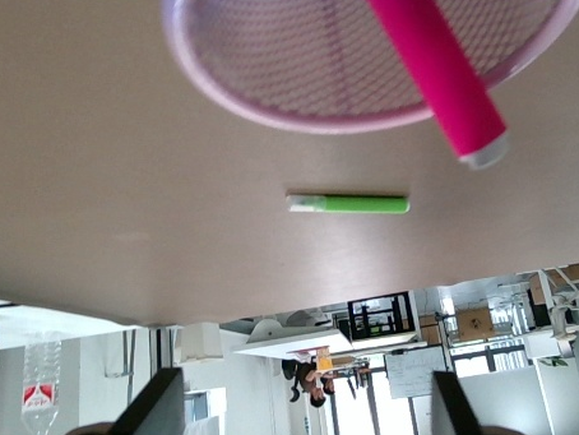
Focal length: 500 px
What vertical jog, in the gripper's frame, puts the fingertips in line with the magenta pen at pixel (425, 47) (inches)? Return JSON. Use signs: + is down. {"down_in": -4.0}
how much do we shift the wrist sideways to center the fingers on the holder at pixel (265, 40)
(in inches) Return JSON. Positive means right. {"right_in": -0.4}
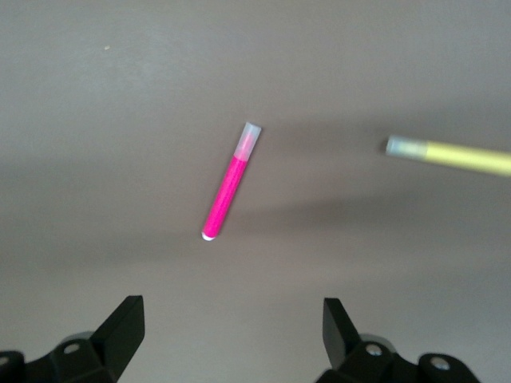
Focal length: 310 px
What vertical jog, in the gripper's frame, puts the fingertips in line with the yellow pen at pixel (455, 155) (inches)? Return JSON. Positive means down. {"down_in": -3.1}
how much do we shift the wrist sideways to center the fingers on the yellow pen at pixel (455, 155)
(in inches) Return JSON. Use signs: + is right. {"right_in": 8.2}
